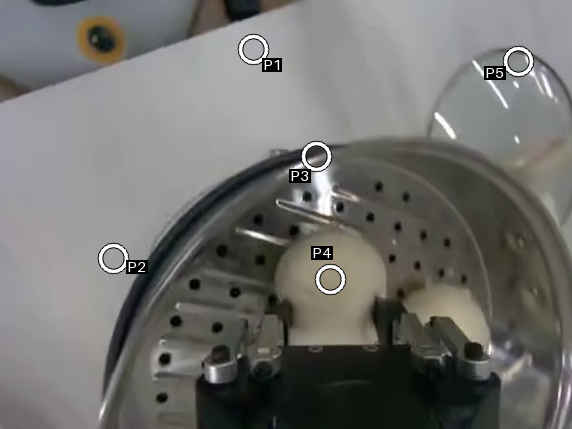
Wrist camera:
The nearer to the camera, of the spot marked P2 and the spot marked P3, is the spot marked P3.
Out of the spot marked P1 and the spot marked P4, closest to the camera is the spot marked P4.
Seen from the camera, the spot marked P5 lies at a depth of 49 cm.
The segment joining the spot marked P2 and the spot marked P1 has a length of 24 cm.
